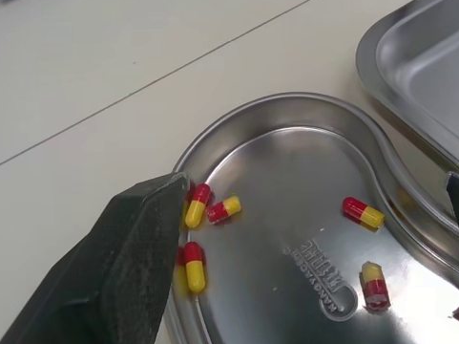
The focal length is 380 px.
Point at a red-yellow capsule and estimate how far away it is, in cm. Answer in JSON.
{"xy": [201, 196], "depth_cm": 18.3}
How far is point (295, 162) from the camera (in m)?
0.190
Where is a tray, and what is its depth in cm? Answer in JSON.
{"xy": [295, 153], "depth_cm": 19.3}
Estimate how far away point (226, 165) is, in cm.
19.2
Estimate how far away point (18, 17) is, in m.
0.329
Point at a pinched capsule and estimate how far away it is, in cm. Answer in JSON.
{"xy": [224, 209], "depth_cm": 18.0}
